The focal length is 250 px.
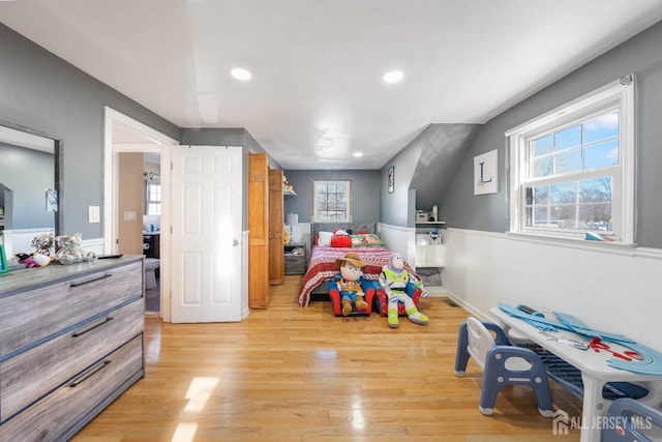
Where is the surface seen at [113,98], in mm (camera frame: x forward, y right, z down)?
(2025, -1758, -985)

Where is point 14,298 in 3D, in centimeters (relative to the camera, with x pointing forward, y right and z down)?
(108, -137, 34)

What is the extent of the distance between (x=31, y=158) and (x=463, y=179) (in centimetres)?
405

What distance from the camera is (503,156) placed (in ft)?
8.66

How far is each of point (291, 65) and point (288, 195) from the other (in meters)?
3.96

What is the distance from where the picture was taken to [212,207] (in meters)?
2.86

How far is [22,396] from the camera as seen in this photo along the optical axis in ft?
3.65

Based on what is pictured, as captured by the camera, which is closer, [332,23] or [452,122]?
[332,23]

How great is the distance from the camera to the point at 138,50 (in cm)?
157

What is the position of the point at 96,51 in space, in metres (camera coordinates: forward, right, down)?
(1.57, -1.47, -1.06)

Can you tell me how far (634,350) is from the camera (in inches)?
52.7

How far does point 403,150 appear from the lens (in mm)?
3992

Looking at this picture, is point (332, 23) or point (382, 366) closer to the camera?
point (332, 23)

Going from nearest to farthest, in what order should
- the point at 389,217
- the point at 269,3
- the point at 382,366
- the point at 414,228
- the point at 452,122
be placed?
1. the point at 269,3
2. the point at 382,366
3. the point at 452,122
4. the point at 414,228
5. the point at 389,217

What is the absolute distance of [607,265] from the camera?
63.9 inches

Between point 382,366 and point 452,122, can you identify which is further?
point 452,122

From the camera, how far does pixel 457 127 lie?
2977 mm

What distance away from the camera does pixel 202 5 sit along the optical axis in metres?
1.24

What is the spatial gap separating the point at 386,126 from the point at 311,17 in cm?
181

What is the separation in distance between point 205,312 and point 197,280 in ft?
1.24

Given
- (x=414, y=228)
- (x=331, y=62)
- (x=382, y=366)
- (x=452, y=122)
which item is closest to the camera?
(x=331, y=62)

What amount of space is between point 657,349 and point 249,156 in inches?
146

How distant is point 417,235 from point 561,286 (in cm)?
216
